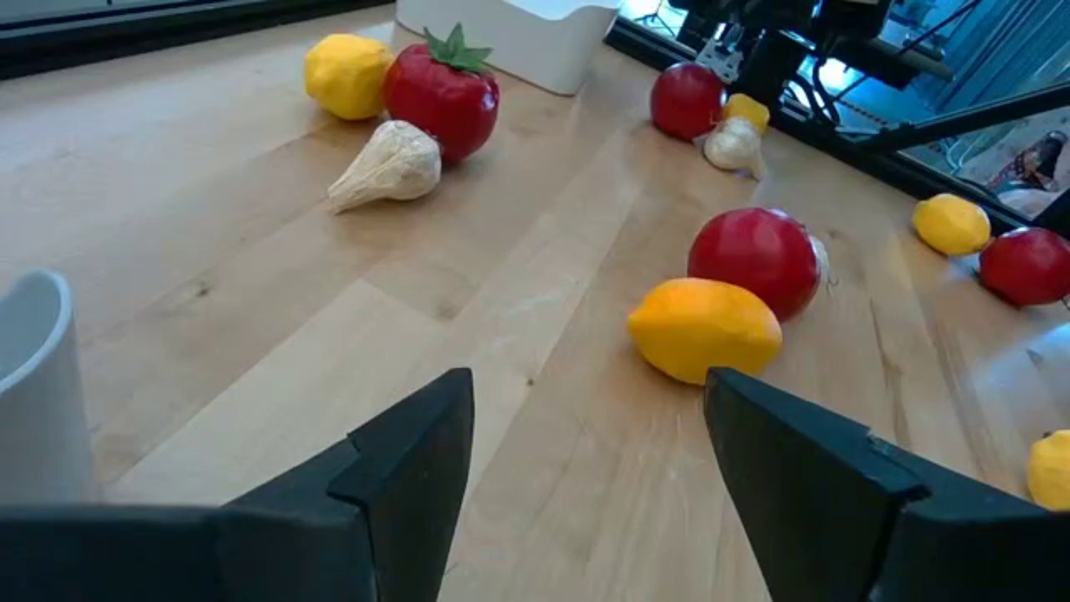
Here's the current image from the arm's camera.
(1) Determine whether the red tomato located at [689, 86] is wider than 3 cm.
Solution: Yes
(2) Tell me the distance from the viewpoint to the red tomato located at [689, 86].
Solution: Approximately 48.2 cm
